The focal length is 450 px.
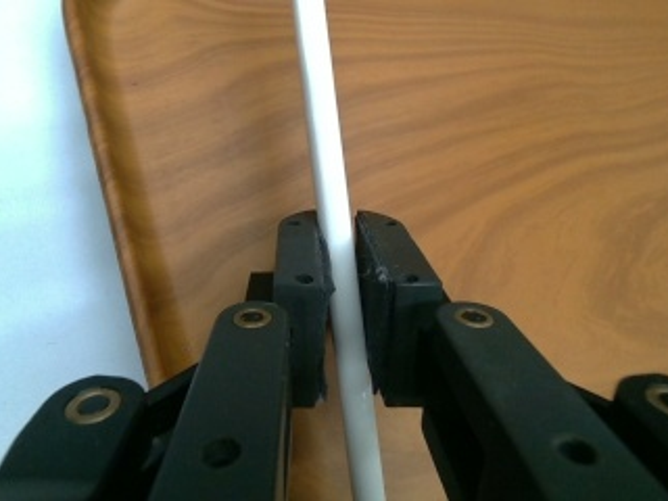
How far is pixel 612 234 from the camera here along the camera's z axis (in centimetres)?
15.2

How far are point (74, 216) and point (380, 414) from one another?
0.084 metres

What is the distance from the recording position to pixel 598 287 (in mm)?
143

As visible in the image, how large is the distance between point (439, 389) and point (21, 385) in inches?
3.20

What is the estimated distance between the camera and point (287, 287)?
0.248ft

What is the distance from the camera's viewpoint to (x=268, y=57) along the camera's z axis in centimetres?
12.6

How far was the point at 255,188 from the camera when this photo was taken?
113 millimetres

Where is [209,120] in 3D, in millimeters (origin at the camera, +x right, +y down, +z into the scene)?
(-32, -33, 114)

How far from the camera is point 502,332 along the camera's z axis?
70 millimetres

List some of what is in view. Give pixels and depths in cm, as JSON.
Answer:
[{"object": "thin white stick", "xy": [337, 224], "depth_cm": 9.2}]

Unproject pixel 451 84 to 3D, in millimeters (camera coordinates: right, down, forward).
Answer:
(37, -53, 147)

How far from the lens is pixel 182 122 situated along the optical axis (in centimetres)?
11.1

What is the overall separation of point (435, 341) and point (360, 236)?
0.031 metres

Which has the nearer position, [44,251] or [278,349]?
[278,349]

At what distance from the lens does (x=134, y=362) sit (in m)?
0.096

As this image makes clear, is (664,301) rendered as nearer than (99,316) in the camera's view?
No

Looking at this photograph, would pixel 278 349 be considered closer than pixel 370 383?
Yes

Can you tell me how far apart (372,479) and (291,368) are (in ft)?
0.112
